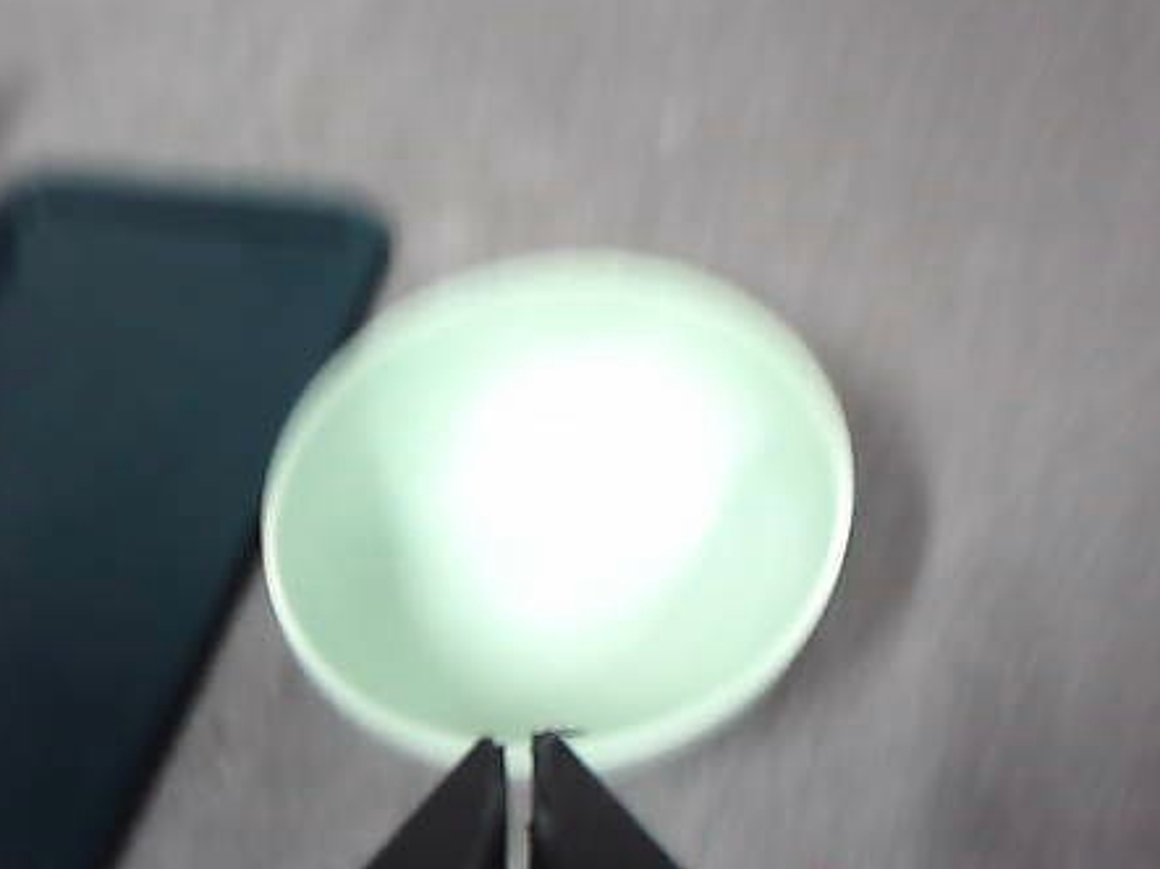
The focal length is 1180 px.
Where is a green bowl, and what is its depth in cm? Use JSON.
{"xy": [559, 496], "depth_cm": 33.8}
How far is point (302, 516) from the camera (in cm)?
29.0
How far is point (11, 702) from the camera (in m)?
0.323
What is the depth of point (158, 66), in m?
0.474
